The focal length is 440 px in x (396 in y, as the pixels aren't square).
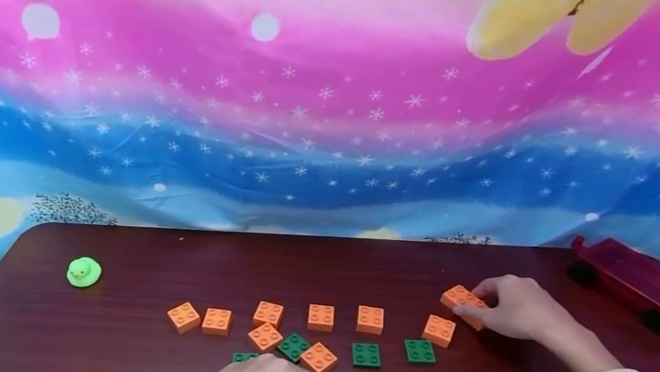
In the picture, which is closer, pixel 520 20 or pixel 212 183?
pixel 520 20

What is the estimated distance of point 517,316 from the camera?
0.513 meters

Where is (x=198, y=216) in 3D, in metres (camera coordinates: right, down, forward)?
(-0.205, 0.053, 0.672)

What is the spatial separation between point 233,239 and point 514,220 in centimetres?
43.4

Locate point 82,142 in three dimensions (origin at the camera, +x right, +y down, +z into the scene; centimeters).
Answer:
(-32.2, -6.5, 54.6)

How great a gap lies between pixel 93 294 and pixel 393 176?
17.69 inches

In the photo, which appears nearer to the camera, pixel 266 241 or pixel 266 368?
pixel 266 368

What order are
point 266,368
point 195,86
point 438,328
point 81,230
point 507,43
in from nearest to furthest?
point 266,368 → point 507,43 → point 195,86 → point 438,328 → point 81,230

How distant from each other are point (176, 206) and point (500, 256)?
20.25 inches

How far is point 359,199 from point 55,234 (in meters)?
0.505

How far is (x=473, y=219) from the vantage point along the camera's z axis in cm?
72.3

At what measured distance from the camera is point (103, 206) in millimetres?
666

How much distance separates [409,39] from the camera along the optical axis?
1.491ft

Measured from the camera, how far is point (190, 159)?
604 mm

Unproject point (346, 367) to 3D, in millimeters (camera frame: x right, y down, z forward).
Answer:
(20, 242, 525)

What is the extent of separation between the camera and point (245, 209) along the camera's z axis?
0.642m

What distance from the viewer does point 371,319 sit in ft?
1.873

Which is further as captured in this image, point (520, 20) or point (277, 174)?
point (277, 174)

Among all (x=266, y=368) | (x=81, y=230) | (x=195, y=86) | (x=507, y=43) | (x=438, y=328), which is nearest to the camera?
(x=266, y=368)

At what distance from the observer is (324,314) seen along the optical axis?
56.6cm

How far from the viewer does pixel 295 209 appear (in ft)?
2.137

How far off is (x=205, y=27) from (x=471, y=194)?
17.81 inches

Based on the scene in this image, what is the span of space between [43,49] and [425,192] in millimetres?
524
